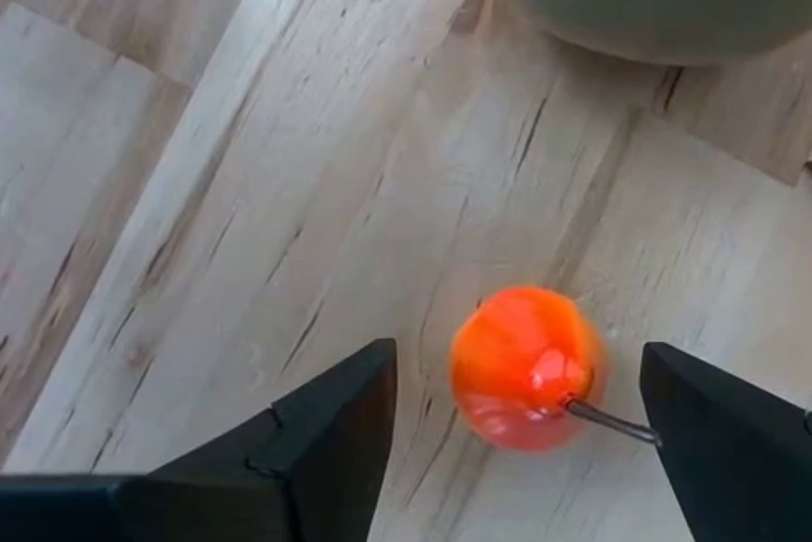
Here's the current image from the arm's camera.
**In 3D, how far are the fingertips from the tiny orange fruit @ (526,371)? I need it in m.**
0.013

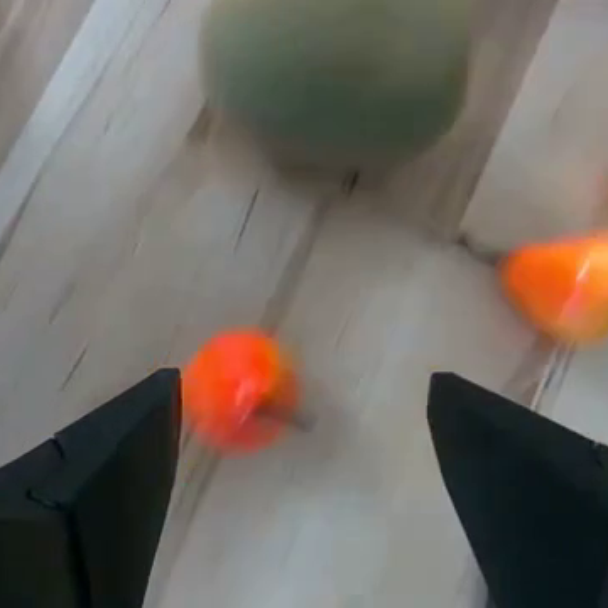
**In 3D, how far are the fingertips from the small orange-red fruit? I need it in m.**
0.027

